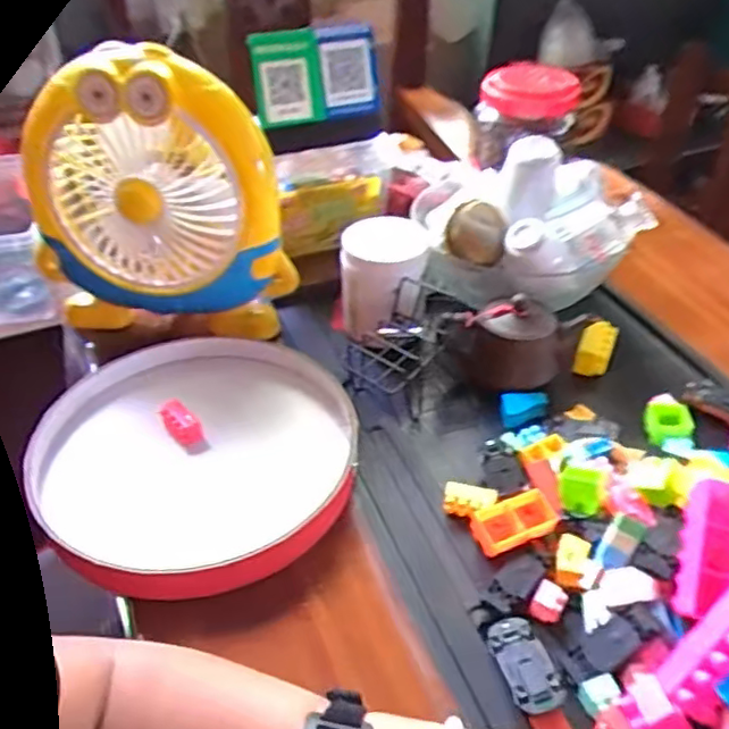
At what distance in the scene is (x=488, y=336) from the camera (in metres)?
0.641

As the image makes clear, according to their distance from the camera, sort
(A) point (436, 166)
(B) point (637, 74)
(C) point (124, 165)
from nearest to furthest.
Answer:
1. (C) point (124, 165)
2. (A) point (436, 166)
3. (B) point (637, 74)

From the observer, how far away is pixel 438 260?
698 millimetres

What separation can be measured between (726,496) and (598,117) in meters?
1.372

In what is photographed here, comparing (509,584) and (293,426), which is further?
(293,426)

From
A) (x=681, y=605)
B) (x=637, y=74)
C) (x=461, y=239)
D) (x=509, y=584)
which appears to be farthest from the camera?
(x=637, y=74)

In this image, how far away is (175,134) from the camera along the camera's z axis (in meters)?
0.651

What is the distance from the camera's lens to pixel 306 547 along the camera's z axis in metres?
0.505

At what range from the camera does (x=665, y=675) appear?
0.423 m

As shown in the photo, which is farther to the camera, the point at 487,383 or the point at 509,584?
the point at 487,383

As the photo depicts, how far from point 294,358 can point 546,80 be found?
482 millimetres

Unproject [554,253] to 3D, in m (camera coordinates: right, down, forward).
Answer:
(0.186, -0.108, 0.676)

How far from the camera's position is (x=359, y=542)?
53.6 centimetres

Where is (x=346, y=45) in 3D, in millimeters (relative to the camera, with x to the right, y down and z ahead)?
(-19, -335, 728)

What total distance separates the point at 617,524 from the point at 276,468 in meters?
0.293

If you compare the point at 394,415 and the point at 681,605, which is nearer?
the point at 681,605

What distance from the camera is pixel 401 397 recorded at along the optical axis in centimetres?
68.4

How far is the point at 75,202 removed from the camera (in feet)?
2.192

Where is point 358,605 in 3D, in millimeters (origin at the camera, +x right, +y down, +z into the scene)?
(-4, 174, 498)

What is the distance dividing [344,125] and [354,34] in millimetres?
91

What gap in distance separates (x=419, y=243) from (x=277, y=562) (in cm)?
38.7

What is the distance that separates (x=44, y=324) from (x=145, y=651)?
533mm

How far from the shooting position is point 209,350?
66.1cm
